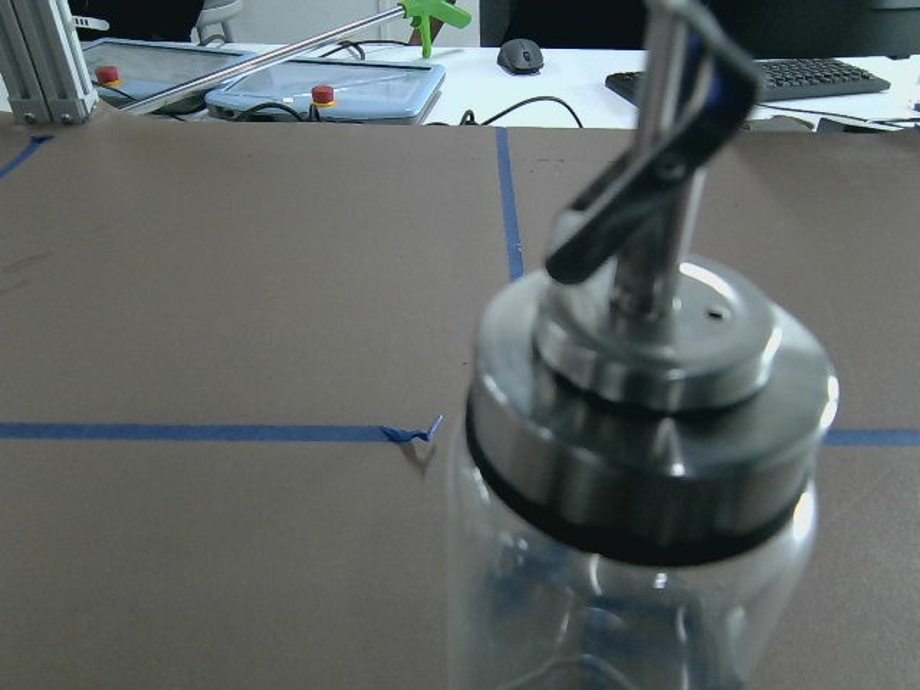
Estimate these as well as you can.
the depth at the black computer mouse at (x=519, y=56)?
1115 millimeters

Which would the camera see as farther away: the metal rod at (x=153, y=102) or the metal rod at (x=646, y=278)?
the metal rod at (x=153, y=102)

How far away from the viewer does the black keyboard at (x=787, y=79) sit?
1033 millimeters

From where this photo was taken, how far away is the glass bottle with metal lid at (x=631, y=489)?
101 millimeters

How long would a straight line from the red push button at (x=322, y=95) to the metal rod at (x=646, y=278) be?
845 millimeters

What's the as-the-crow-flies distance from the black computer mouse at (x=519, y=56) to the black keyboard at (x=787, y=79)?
423 millimeters

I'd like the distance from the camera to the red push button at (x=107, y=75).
916 millimeters

